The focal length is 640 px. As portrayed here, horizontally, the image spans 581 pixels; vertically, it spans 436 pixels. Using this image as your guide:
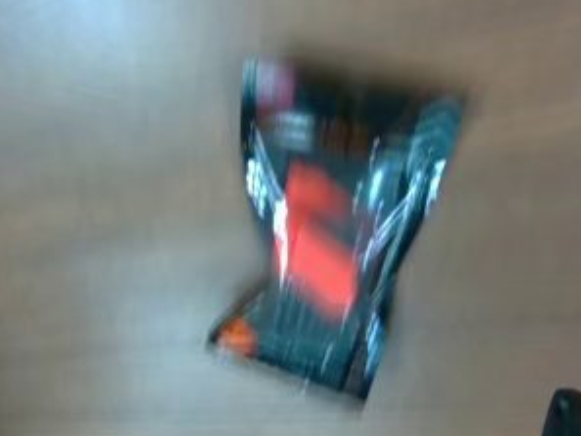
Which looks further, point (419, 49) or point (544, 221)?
point (544, 221)

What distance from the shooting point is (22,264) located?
0.34 m

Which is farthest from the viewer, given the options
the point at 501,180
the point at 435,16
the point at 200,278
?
the point at 200,278

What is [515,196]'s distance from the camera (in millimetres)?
247

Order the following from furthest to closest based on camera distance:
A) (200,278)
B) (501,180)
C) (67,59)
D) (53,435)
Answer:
1. (53,435)
2. (200,278)
3. (67,59)
4. (501,180)

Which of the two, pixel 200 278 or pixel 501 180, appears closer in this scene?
pixel 501 180

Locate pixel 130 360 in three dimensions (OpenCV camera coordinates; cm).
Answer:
(-8.9, 7.9, 34.8)

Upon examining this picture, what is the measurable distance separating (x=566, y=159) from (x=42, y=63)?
217mm

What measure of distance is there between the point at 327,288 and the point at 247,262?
0.150 feet

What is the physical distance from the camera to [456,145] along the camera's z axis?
0.24 m

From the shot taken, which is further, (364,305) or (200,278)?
(200,278)

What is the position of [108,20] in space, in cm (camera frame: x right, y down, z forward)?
(-7.5, -8.2, 25.2)

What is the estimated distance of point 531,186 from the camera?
0.800 feet

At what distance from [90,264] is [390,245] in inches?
6.13

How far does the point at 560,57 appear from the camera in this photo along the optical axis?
21.9 cm

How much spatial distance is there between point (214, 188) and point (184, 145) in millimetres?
23

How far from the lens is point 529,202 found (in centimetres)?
24.7

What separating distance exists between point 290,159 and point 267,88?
2.9 cm

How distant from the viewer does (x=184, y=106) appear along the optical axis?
263 mm

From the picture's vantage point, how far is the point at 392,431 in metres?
0.32

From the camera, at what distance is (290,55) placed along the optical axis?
241 mm

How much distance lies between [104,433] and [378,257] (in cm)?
22.7

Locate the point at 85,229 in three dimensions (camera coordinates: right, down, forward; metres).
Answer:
(-0.103, 0.006, 0.311)
